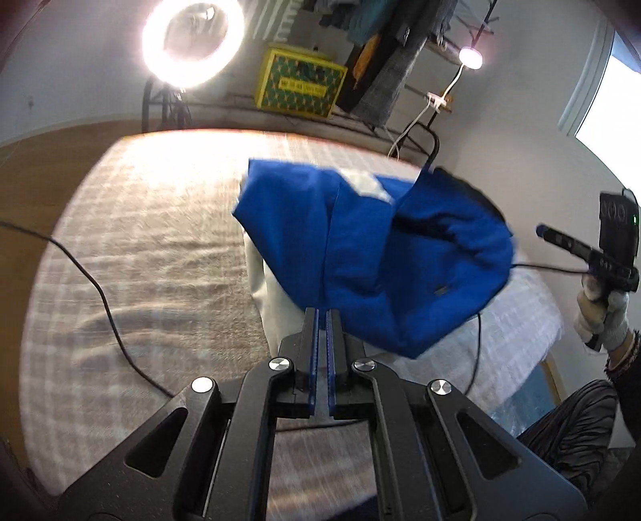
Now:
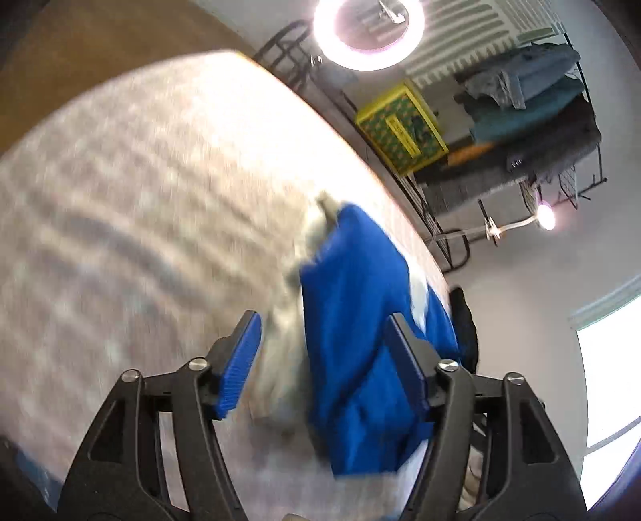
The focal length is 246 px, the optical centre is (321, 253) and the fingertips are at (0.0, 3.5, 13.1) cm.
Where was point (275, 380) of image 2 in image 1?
[275, 334]
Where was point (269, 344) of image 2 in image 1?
[262, 315]
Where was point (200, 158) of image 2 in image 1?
[140, 231]
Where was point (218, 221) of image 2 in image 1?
[178, 259]
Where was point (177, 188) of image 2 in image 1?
[137, 261]
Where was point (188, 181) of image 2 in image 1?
[142, 252]
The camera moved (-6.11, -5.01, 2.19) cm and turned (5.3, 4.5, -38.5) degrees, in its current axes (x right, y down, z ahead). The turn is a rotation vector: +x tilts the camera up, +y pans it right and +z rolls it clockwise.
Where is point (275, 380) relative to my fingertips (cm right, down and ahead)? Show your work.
In image 1: (275, 334)
Lens distortion: large, but it has little effect on this depth
Without the rotation = (275, 334) rotated by (-5.3, -4.5, 38.5) degrees = (204, 305)
Disparity in y = 305 - 380 = -75 px
Pixels from centre = 305 - 253 = 52 px
Depth = (focal length · move down - pixels from centre · move ahead) / disparity = (246 · (-5.01) - 52 · 2.19) / (-75) = (-1232.46 - 113.88) / (-75) = -1346.34 / (-75) = 18.0 cm
Right of the camera ≈ -3.7 cm
Down from the camera ≈ 10.4 cm
Offset = (right, down, depth) - fingertips = (-3.7, 10.4, 18.0) - (0.0, 3.5, 13.1) = (-3.7, 6.9, 4.9) cm
Between the fingers? no
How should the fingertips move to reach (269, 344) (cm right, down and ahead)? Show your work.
In image 1: (262, 315)
Lens distortion: small
Without the rotation = (262, 315) rotated by (-5.3, -4.5, 38.5) degrees = (206, 280)
Disparity in y = 280 - 344 = -64 px
Pixels from centre = 280 - 253 = 27 px
Depth = (focal length · move down - pixels from centre · move ahead) / disparity = (246 · (-5.01) - 27 · 2.19) / (-64) = (-1232.46 - 59.13) / (-64) = -1291.59 / (-64) = 20.2 cm
Right of the camera ≈ -4.5 cm
Down from the camera ≈ 7.9 cm
Offset = (right, down, depth) - fingertips = (-4.5, 7.9, 20.2) - (0.0, 3.5, 13.1) = (-4.5, 4.4, 7.1) cm
Between the fingers? no
